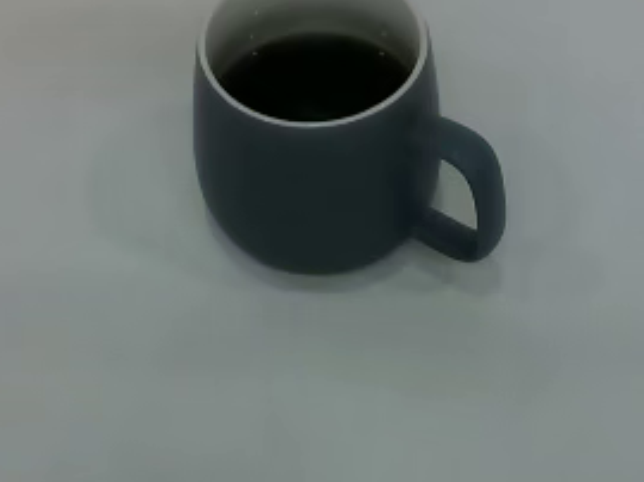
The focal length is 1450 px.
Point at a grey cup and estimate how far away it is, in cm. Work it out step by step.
Pixel: (306, 144)
Edge pixels: (193, 130), (438, 107)
Apparent size = √((438 − 193)² + (130 − 107)²) = 246 px
True size ≈ 9.0 cm
Depth = focal length × true size ÷ apparent size = 1450 × 9.0 ÷ 246 = 53.0 cm
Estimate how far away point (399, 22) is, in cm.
53.9
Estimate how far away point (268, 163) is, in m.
0.515
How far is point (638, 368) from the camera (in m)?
0.554
